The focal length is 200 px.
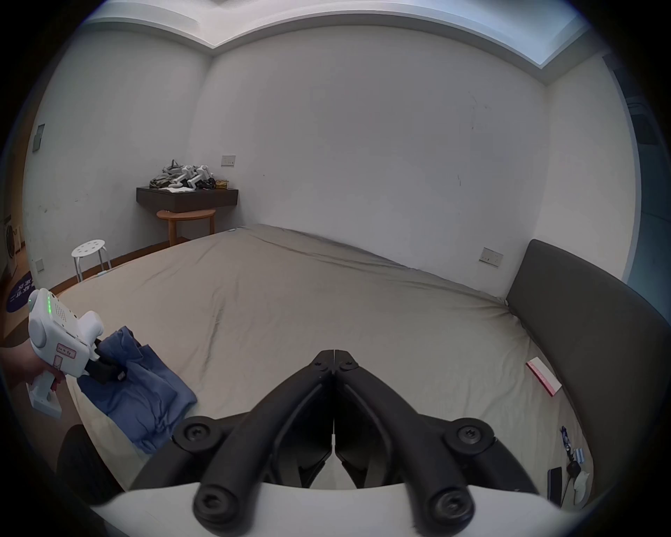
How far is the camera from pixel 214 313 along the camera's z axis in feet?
1.668

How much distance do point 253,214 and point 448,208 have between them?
1.462 meters

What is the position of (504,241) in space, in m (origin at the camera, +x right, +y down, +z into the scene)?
(1.139, -0.187, 1.017)

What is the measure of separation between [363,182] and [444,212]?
557 millimetres

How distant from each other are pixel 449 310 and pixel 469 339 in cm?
20.7

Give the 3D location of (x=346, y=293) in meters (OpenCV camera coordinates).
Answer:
(0.042, 0.101, 0.794)

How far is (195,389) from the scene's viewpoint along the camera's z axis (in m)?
0.287

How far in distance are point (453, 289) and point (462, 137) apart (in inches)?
38.33

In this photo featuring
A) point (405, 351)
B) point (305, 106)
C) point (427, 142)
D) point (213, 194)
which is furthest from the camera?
point (213, 194)

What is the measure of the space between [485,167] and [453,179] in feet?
0.834

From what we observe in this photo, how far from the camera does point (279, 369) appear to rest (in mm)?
408

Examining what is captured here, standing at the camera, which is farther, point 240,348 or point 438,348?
point 438,348

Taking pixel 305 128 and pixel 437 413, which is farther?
pixel 305 128

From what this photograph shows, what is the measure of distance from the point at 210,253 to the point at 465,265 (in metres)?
1.526

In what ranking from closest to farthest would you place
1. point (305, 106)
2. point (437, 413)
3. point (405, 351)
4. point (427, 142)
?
point (437, 413), point (405, 351), point (427, 142), point (305, 106)

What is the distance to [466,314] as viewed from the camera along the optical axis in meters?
0.824

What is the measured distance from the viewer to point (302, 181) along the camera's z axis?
1314 mm

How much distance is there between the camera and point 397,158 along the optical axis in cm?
108.6

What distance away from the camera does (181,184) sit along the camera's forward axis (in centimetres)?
116.6

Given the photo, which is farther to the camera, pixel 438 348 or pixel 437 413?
pixel 438 348

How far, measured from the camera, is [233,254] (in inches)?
35.16

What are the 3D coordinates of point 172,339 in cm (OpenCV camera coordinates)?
(-41.5, 18.1, 36.9)

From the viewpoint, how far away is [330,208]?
1.322 m
